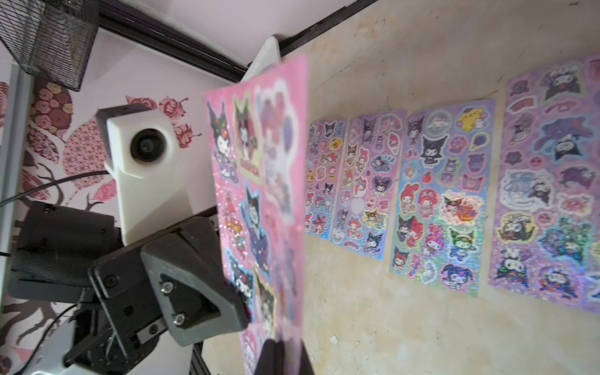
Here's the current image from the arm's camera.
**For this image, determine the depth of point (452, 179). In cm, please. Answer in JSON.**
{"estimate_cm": 27.8}

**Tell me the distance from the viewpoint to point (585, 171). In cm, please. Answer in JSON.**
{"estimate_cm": 20.9}

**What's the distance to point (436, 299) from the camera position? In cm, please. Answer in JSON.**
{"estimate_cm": 27.4}

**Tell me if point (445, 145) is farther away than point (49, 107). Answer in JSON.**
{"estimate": false}

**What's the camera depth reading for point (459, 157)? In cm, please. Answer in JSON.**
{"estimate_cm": 27.7}

